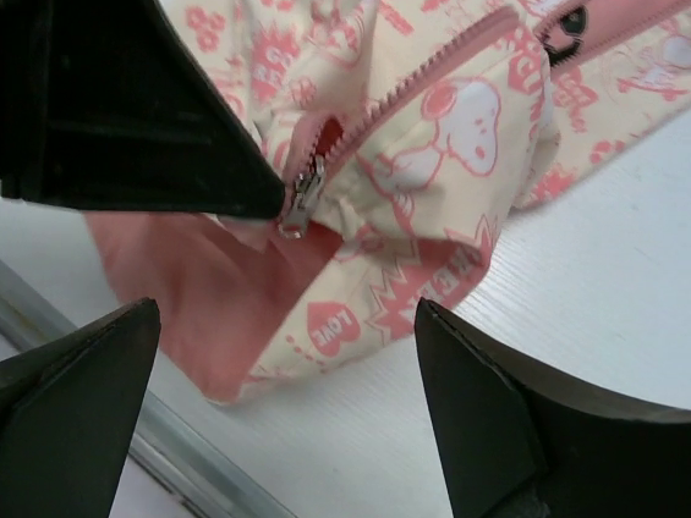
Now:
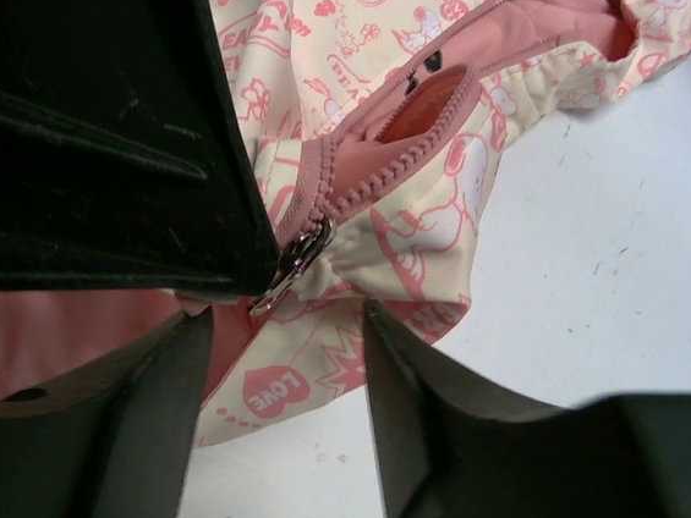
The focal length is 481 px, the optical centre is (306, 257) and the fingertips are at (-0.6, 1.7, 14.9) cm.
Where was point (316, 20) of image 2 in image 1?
[422, 16]
